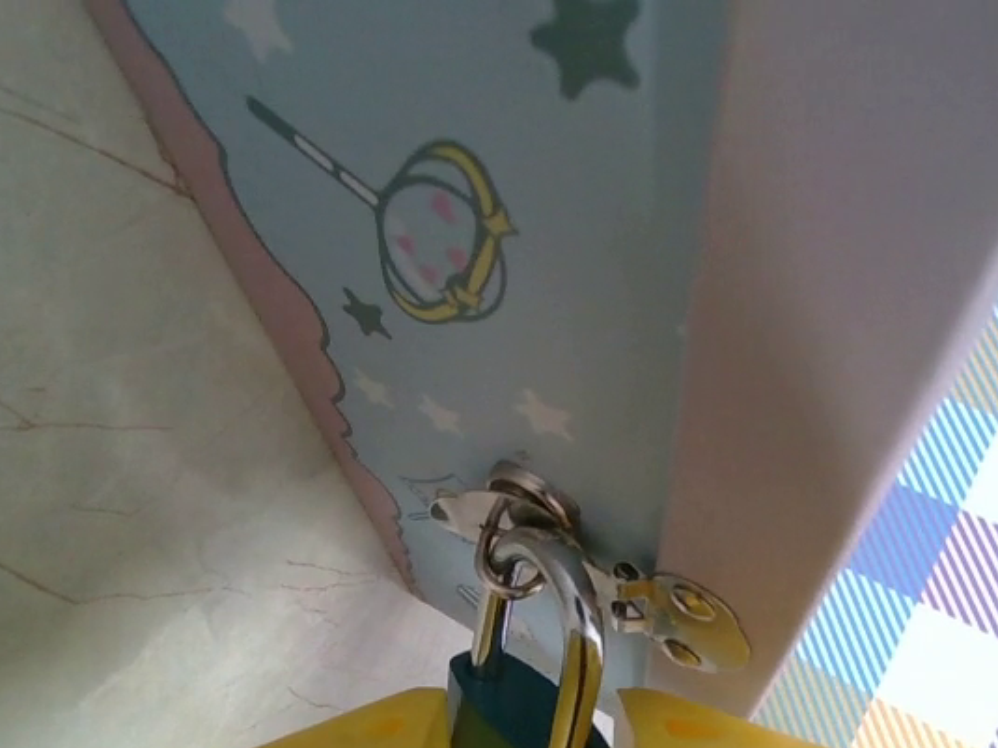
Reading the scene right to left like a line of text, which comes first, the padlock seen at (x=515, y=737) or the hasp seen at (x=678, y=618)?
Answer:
the hasp
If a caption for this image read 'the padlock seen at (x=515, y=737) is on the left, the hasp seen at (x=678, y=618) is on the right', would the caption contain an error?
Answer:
no
